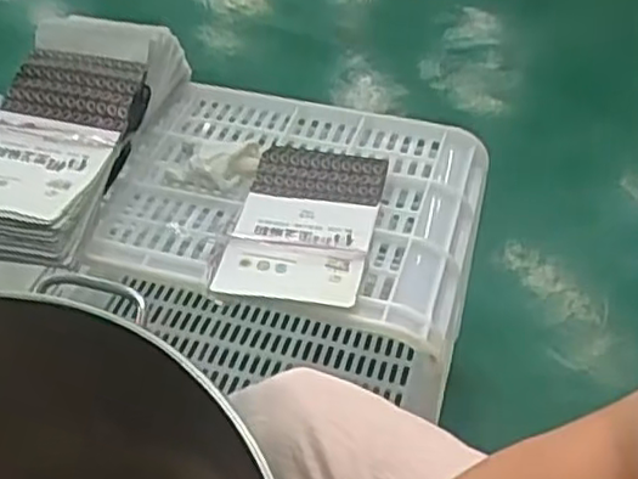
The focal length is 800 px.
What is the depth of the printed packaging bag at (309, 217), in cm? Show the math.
Opposite edges: (314, 149), (280, 300)
Real size ~ 15.6 cm
Size in pixels = sqrt((314 - 280)**2 + (300 - 149)**2) = 155 px
Depth = focal length * real size / size in pixels = 800 * 15.6 / 155 = 80.5 cm
